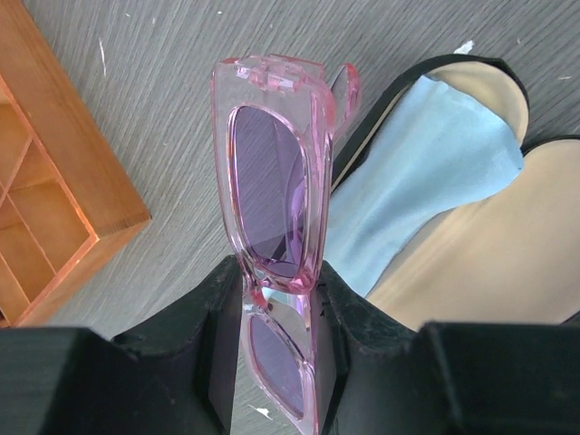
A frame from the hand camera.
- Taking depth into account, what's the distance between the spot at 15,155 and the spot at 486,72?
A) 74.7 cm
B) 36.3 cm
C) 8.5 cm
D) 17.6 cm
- B
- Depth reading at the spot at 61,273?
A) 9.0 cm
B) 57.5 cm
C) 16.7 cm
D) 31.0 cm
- D
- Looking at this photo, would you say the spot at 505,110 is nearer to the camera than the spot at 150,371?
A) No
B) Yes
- A
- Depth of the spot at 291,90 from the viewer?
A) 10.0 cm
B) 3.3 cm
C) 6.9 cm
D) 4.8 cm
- A
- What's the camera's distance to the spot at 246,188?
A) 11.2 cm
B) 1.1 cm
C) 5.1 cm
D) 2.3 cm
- A
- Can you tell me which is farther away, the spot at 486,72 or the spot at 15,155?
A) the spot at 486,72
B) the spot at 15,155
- B
